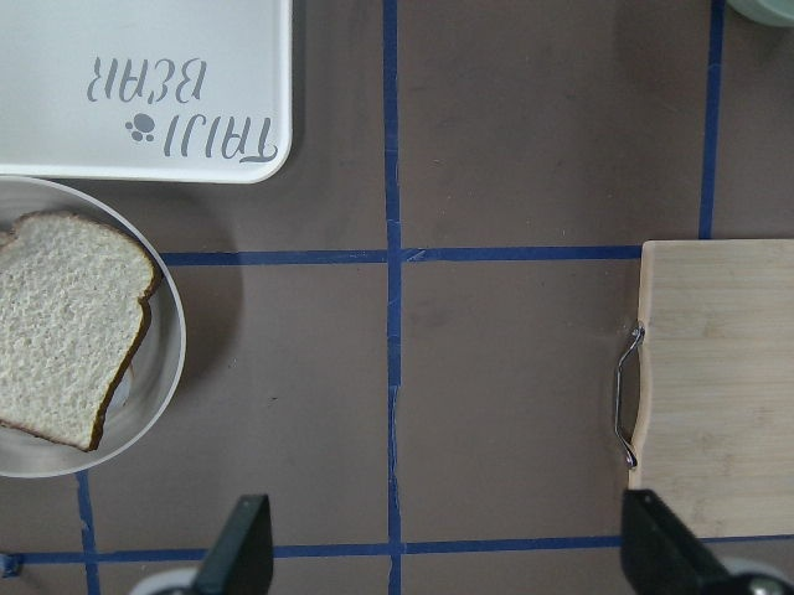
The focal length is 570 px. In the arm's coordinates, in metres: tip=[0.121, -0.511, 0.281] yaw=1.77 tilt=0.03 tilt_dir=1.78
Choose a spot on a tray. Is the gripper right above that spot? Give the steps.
Tray: pixel (142, 89)
Spot straight below the gripper: (405, 339)
Offset right in the picture ≈ -0.185 m
Offset up in the picture ≈ 0.185 m
Picture right, in the arm's axes = (cos(yaw), sin(yaw)) = (cos(1.77), sin(1.77)) = (-0.198, 0.980)
Picture up, in the arm's axes = (-sin(yaw), cos(yaw)) = (-0.980, -0.198)
Move = offset right × picture right + offset up × picture up = -0.185 × (-0.198, 0.980) + 0.185 × (-0.980, -0.198) = (-0.145, -0.218) m
Goal = tip + move = (0.121, -0.511) + (-0.145, -0.218) = (-0.024, -0.729) m
Distance to move = √((-0.145)² + (-0.218)²) = 0.262 m
Lined up (within 0.02 m)? 0.262 ≥ 0.02, so no
